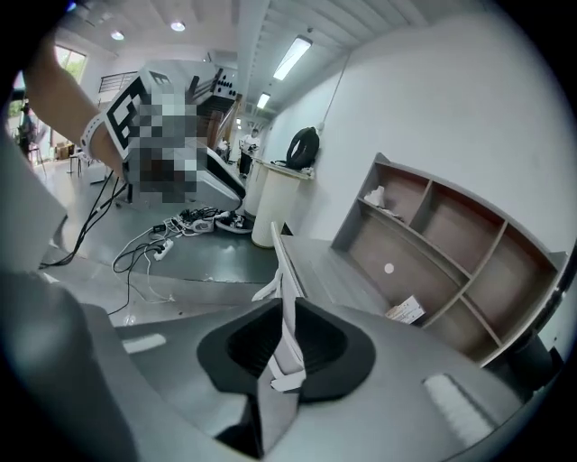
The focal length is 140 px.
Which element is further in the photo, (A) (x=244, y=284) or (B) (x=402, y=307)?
(A) (x=244, y=284)

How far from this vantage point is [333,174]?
1.089 meters

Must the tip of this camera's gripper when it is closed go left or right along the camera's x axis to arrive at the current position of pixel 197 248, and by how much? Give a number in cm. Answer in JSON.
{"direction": "left", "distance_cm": 73.9}

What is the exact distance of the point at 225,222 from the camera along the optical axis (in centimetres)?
127.2

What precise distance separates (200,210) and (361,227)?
1.499 m

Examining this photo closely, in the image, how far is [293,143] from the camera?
53.22 inches

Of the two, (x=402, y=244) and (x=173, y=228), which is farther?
(x=173, y=228)

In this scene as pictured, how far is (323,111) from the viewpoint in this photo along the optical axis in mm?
1305

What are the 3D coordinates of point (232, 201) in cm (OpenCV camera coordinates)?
(-6.1, -3.2, 13.9)

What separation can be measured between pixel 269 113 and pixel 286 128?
2.272 metres

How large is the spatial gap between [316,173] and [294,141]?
0.466 metres

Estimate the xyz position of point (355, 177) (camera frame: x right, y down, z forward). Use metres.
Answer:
(0.478, -0.382, 0.873)

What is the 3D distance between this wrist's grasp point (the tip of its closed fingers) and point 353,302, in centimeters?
52.4

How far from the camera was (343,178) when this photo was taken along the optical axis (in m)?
0.973

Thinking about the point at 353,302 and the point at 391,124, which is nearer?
the point at 353,302

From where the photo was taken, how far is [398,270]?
552 millimetres

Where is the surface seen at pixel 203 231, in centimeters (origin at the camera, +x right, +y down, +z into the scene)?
(-80.0, 0.4, 116.1)

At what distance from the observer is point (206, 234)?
3.906 ft

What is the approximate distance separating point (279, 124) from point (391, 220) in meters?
3.748

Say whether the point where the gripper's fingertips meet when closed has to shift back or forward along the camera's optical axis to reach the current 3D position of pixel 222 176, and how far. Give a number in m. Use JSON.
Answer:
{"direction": "forward", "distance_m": 0.077}

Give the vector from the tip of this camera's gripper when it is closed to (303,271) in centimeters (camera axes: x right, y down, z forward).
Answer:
(7.1, 11.8, 45.8)

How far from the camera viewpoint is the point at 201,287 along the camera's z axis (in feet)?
2.636

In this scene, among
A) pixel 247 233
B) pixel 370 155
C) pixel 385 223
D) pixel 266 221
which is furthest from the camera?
pixel 247 233

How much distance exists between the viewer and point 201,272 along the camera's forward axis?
2.753ft

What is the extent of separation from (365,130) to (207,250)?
5.091ft

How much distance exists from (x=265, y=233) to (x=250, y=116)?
16.824ft

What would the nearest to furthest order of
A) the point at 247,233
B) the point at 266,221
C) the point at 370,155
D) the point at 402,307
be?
1. the point at 402,307
2. the point at 370,155
3. the point at 266,221
4. the point at 247,233
